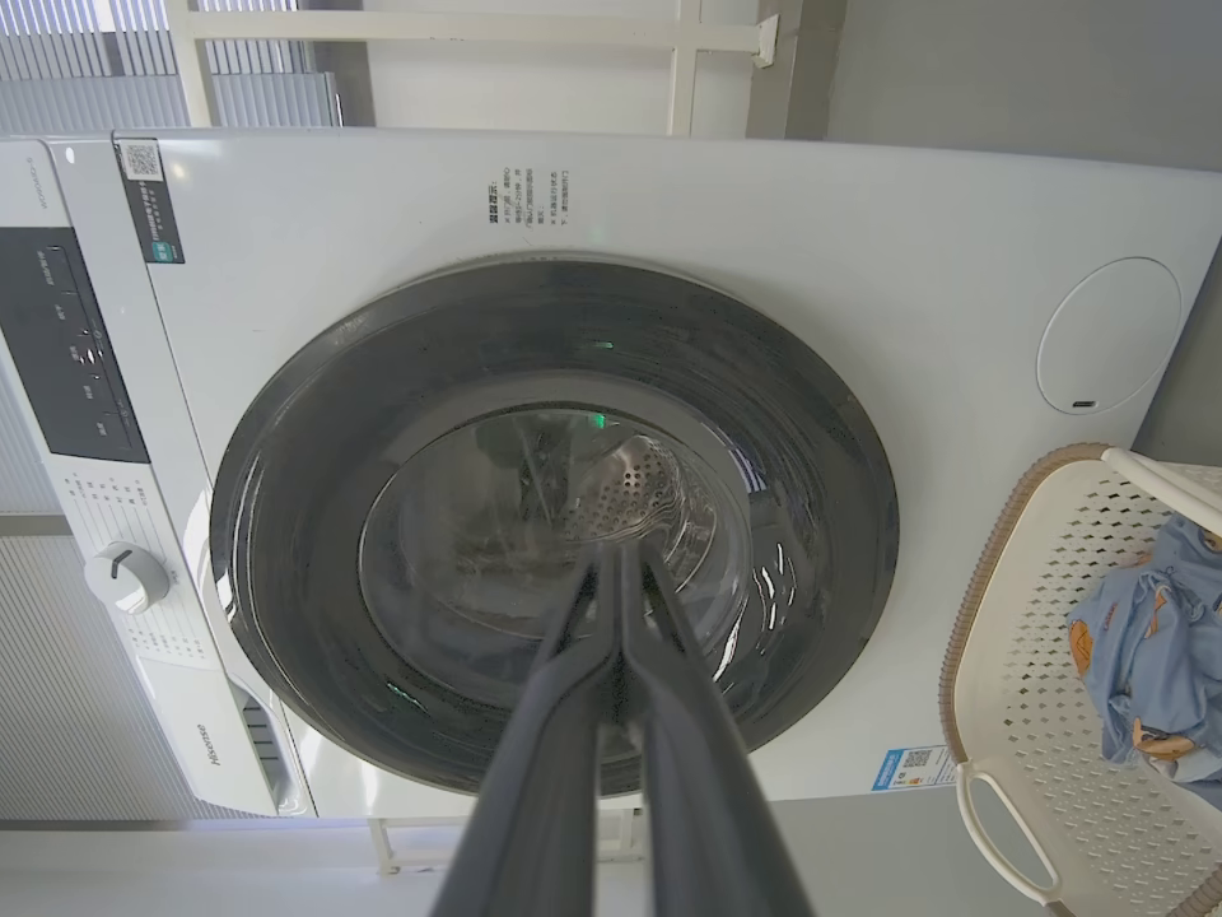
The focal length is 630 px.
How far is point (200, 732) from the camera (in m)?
0.54
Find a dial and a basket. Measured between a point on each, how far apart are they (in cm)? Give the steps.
Dial: at (127, 581), depth ≈ 44.4 cm
Basket: at (1146, 855), depth ≈ 39.7 cm
Gap across the image ≈ 71.7 cm
Depth gap = 44.4 - 39.7 = 4.7 cm
Straight-line distance = sqrt(gap across the image^2 + depth gap^2) = sqrt(71.7^2 + 4.7^2) = 71.9 cm
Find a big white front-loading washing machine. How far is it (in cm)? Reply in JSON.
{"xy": [405, 358], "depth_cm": 34.4}
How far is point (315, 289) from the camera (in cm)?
36.3
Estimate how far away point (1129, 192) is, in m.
0.36
